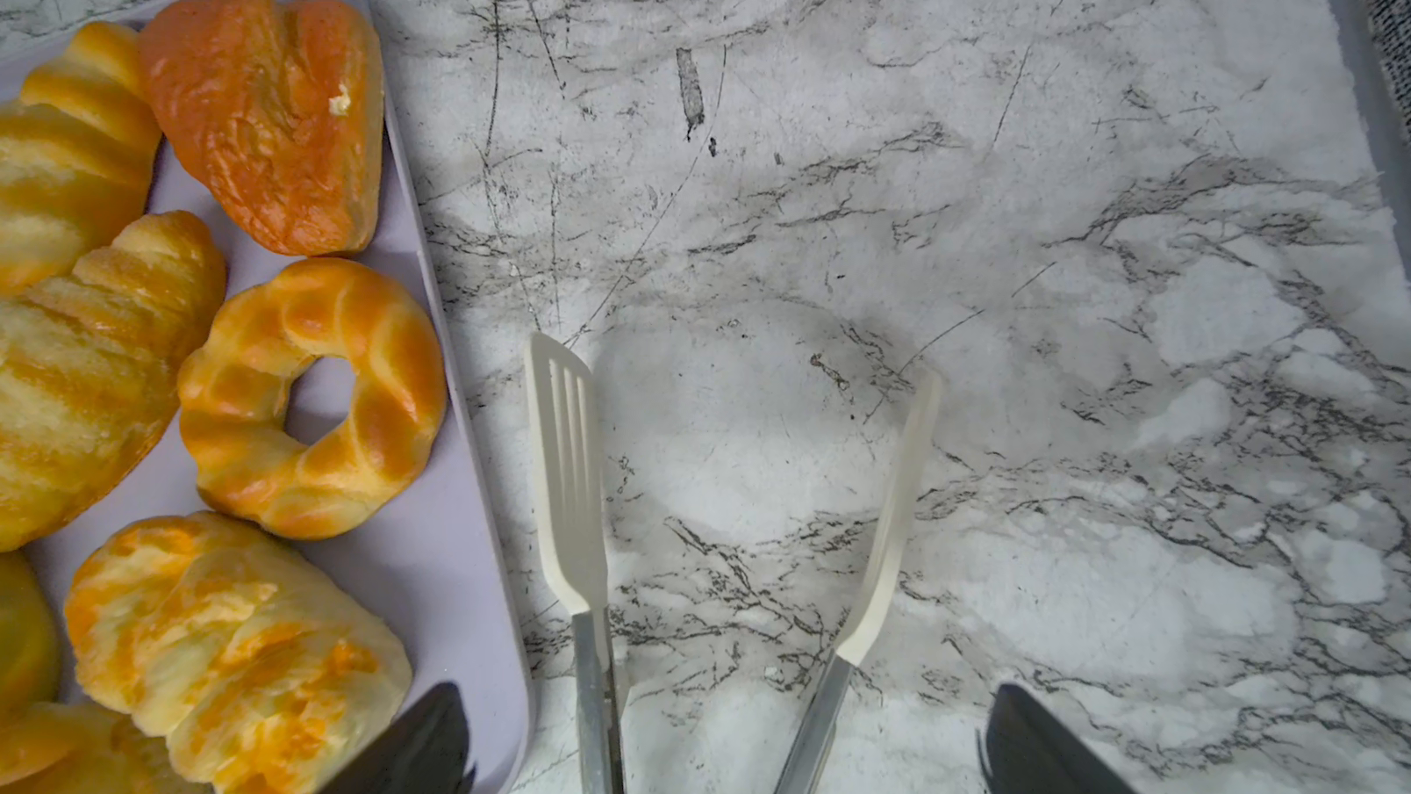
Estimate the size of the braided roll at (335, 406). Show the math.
True size ≈ 10.1 cm
Edge pixels: (200, 348), (430, 447)
Size in the image = sqrt((430 - 200)^2 + (447 - 348)^2) = 250 px
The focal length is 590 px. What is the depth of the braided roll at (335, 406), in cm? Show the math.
Distance from the camera = focal length * true size / size in the image = 590 * 10.1 / 250 = 23.8 cm
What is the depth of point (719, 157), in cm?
26.6
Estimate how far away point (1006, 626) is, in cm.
21.6
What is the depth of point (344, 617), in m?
0.212
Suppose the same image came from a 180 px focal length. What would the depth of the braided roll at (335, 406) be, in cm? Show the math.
Distance from the camera = focal length * true size / size in the image = 180 * 10.1 / 250 = 7.3 cm
